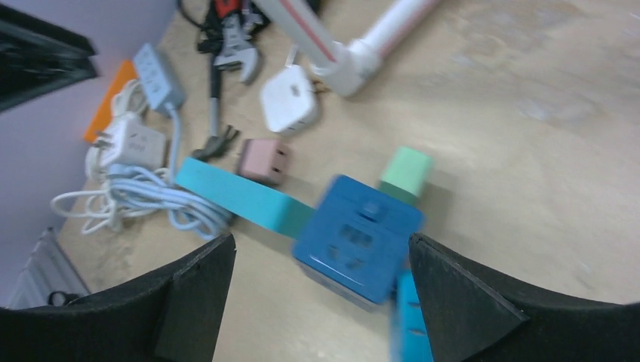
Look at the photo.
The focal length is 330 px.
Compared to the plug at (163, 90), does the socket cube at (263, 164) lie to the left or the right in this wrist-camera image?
right
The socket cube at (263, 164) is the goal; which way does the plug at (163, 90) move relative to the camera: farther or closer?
closer
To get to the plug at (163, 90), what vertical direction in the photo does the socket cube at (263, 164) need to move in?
up
